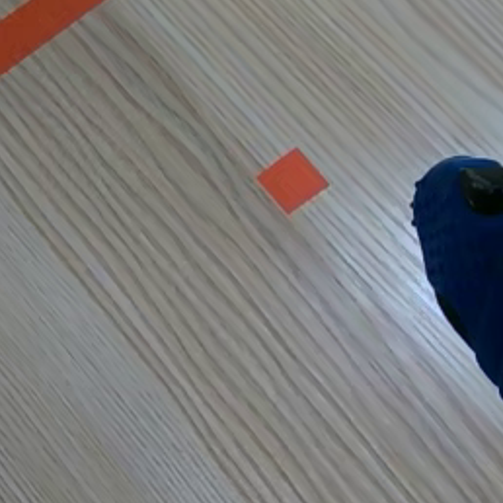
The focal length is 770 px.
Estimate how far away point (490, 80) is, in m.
0.300
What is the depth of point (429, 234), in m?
0.110
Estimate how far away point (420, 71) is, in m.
0.301
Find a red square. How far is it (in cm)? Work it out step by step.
Location: (291, 182)
Opposite edges: (277, 160), (307, 201)
Size in the image = √((307 − 277)² + (201 − 160)²) = 51 px
Physical size ≈ 1.9 cm
Depth = focal length × physical size / size in the image = 770 × 1.9 / 51 = 28.7 cm
